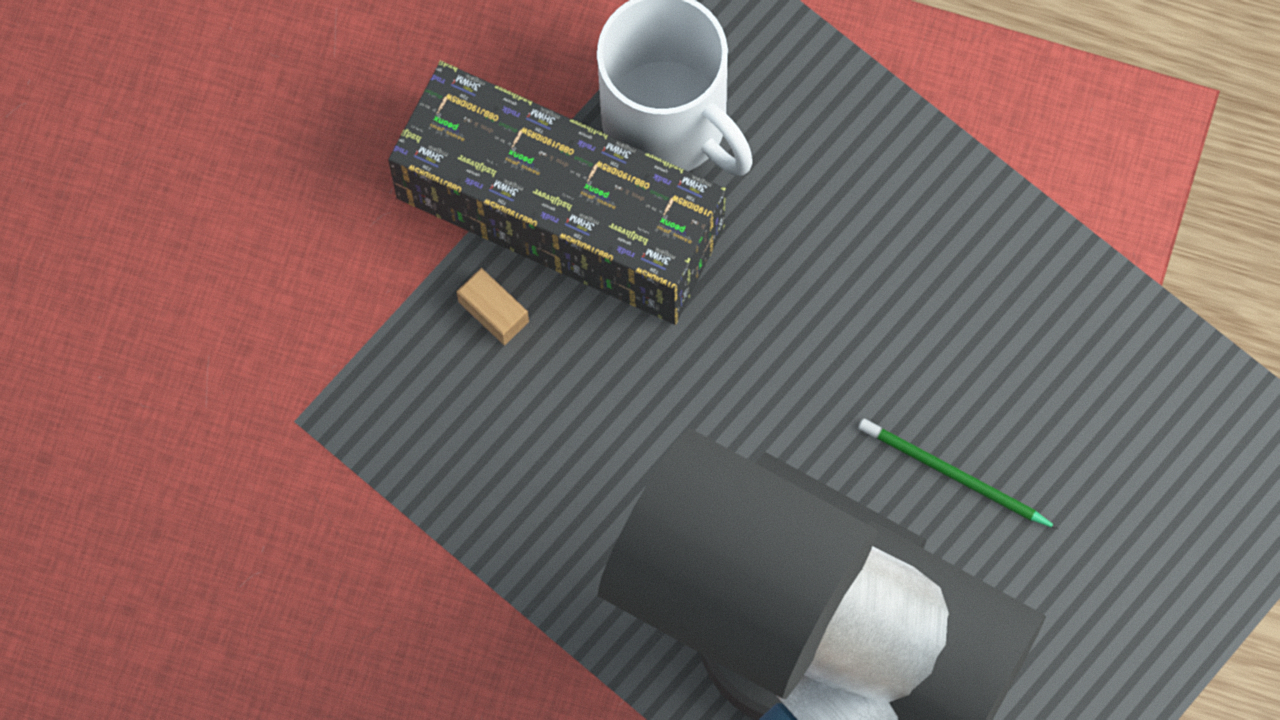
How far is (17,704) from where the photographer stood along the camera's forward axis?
7.882 feet

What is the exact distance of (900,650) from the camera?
6.565 feet

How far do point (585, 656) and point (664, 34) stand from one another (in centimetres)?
38.8

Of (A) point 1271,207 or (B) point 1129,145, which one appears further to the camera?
(A) point 1271,207

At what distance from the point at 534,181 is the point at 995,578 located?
36.9 centimetres

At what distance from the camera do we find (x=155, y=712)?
240.0 centimetres

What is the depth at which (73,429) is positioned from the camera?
2452 mm

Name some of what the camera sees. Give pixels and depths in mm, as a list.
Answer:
- box (557,192): 2413 mm
- mug (669,84): 2507 mm

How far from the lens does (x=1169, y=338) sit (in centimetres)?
245.9

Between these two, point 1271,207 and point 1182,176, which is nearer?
point 1182,176

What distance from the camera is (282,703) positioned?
2.40 meters

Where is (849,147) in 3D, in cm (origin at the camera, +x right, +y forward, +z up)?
(13.1, 249.8, 13.3)

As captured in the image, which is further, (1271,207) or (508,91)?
(1271,207)

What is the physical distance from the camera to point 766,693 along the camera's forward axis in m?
2.36

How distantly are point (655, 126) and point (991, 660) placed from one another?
0.51 m

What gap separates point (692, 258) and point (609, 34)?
0.14 meters

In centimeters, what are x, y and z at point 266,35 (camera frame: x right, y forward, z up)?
(-23.7, 252.5, 20.6)

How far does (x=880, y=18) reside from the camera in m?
2.52
